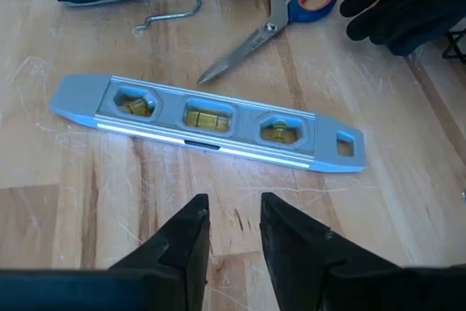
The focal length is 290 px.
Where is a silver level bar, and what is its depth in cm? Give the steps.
Position in the image: (208, 117)
Edge pixels: (55, 93), (362, 151)
Span in pixels = √((362 − 55)² + (151 − 93)²) = 312 px
Physical span ≈ 22.5 cm
Distance = focal length × physical span / span in pixels = 290 × 22.5 / 312 = 20.9 cm
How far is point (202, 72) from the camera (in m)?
0.244
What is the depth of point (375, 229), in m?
0.193
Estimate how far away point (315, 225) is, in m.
0.076
